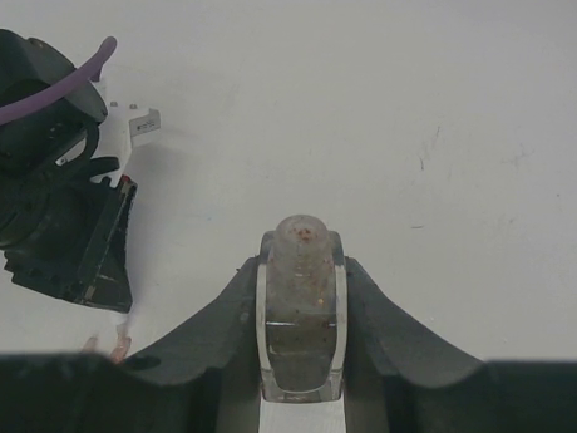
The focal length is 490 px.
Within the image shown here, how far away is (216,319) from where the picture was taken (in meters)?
0.097

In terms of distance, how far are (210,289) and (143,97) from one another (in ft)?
0.741

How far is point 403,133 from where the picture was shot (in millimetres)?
519

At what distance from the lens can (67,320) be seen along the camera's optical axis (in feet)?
1.515

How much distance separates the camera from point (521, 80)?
0.538m

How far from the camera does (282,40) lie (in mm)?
557

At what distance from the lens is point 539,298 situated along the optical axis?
18.20 inches

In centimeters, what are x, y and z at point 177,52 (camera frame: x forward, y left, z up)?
(55.4, 12.5, 18.6)

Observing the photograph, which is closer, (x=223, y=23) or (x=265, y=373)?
(x=265, y=373)

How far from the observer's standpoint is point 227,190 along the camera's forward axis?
0.501 meters

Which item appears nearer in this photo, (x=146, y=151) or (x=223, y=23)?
(x=146, y=151)

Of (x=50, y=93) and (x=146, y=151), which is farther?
(x=146, y=151)

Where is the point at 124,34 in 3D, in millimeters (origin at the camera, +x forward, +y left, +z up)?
(563, 187, 209)

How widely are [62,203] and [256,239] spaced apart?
195 mm

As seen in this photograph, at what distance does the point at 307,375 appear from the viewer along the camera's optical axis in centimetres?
12.0

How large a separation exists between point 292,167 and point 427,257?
0.535 feet

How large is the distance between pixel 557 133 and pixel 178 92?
416 mm

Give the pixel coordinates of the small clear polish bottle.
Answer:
(301, 305)
